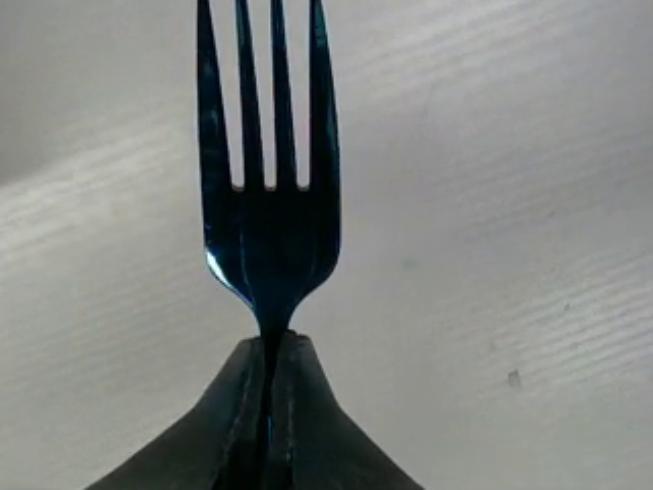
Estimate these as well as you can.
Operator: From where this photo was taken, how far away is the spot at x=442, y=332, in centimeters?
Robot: 23.4 cm
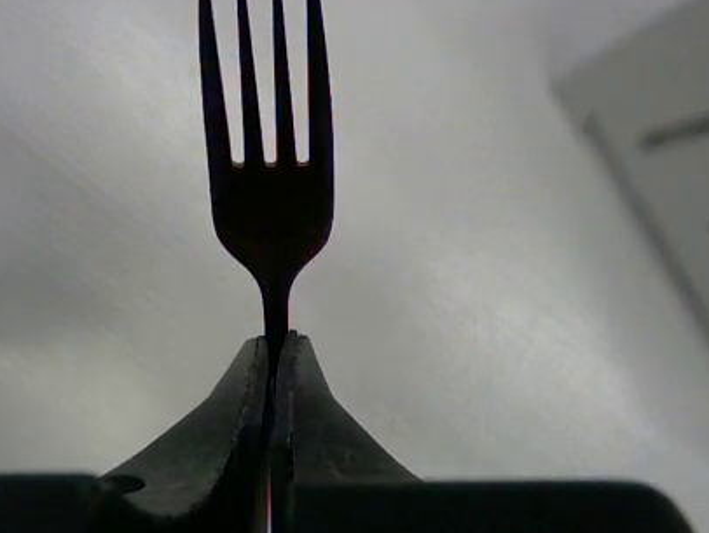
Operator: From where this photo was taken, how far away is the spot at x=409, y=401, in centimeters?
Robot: 25.3 cm
